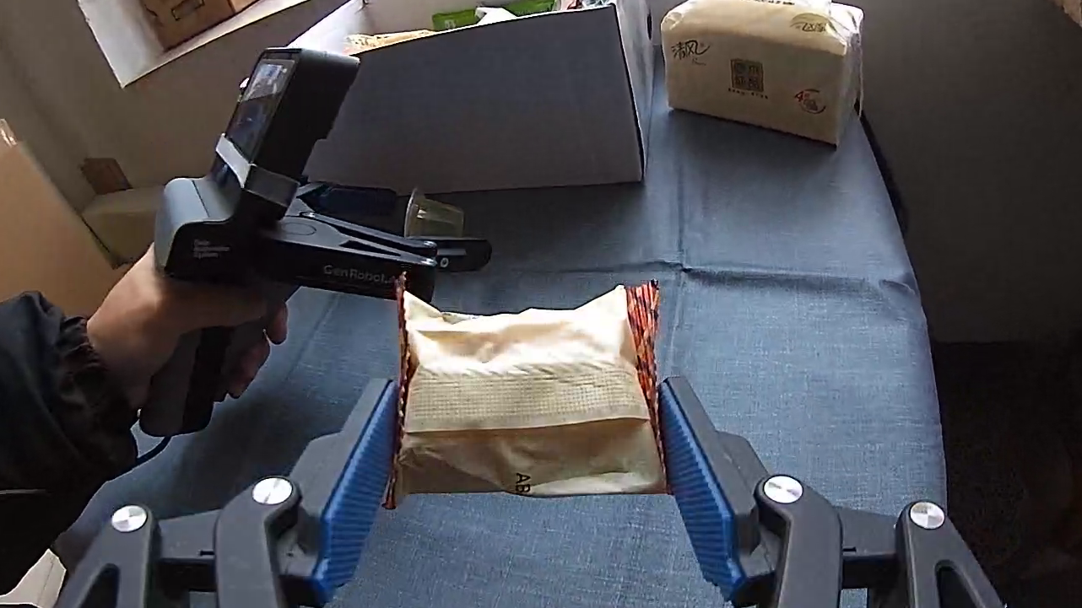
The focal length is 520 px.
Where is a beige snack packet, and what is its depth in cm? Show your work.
Location: (539, 401)
Endpoints: (400, 399), (655, 388)
Size in pixels = √((655 - 400)² + (399 - 388)²) = 255 px
Real size ≈ 5.9 cm
Depth = focal length · real size / size in pixels = 520 · 5.9 / 255 = 12.0 cm
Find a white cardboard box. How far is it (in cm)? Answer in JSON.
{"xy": [534, 100], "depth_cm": 30.4}
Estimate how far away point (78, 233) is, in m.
0.707
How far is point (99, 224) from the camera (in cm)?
101.1
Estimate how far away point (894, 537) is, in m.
0.061
